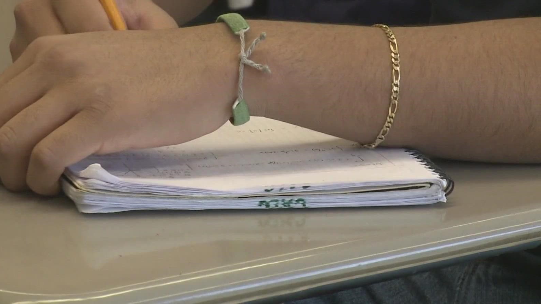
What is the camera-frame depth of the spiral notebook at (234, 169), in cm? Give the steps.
Edges: (61, 186), (450, 179)
True span parallel to the image plane: about 21.9 cm
Span in the image = sqrt((450 - 61)^2 + (186 - 179)^2) = 389 px
Focal length: about 4440 px
Depth = focal length * true span / span in the image = 4440 * 21.9 / 389 = 250.0 cm
